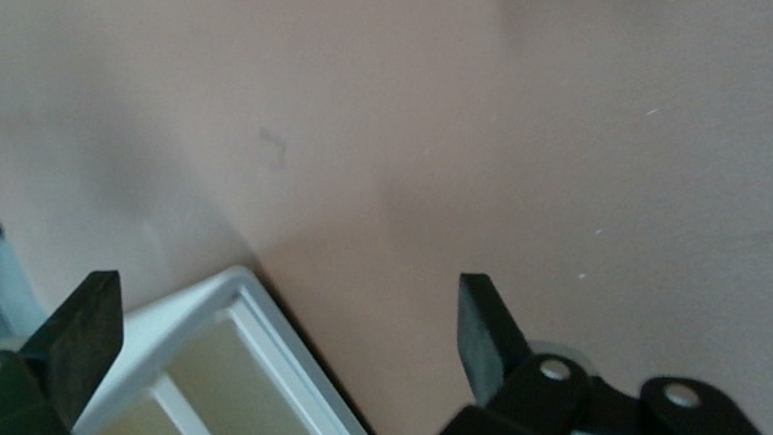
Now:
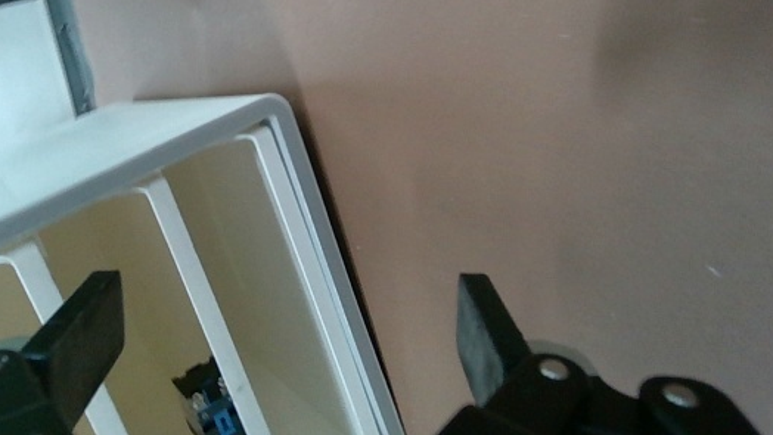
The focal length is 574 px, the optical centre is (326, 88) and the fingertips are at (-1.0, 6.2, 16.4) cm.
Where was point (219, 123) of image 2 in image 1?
[199, 305]
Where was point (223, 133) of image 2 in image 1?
[205, 314]
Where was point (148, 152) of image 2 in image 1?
[146, 352]
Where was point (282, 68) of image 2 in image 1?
[236, 244]
